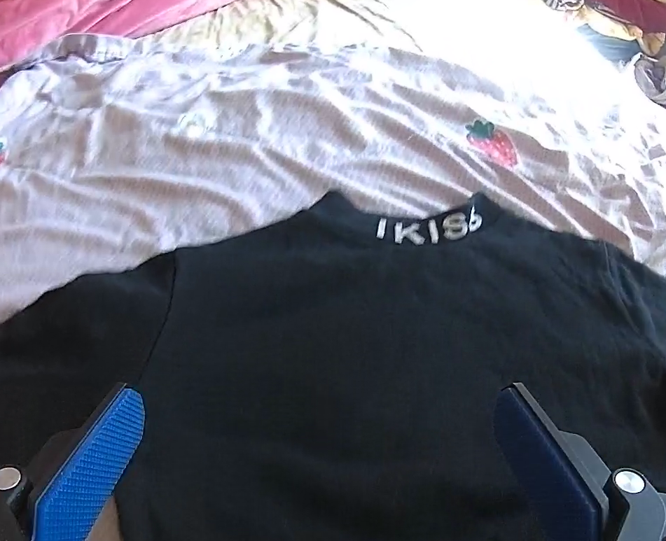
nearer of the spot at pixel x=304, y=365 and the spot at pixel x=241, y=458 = the spot at pixel x=241, y=458
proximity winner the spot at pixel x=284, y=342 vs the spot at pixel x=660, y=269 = the spot at pixel x=284, y=342
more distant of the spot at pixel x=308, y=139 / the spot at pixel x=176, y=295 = the spot at pixel x=308, y=139
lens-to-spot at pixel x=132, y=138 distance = 14.8 inches
